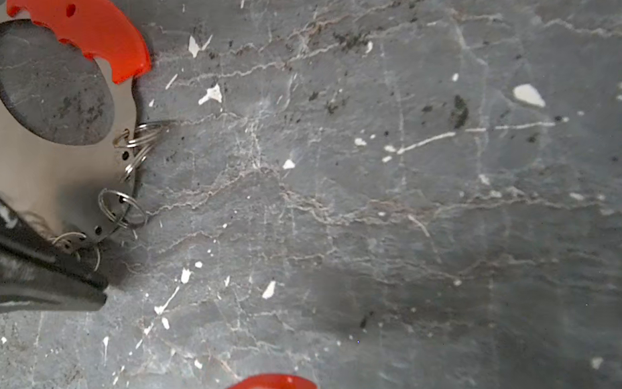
What's the depth to the point at 301,110? A rough figure will do.

approximately 7 inches

Tell me the distance from the viewpoint to the point at 401,155. A rough figure will do.

approximately 7 inches

Tell me how far into the scene the point at 60,324 sits, measured from the camera. A rough figure will do.

approximately 7 inches

What's the depth of the point at 59,113 in this frame? A rough figure will do.

approximately 8 inches

What is the distance between the camera and the point at 604,293? A rough figure will do.

approximately 6 inches

Compute the norm of the vector from the point at 401,155 to the point at 60,324. A rough figure will do.

approximately 6 inches

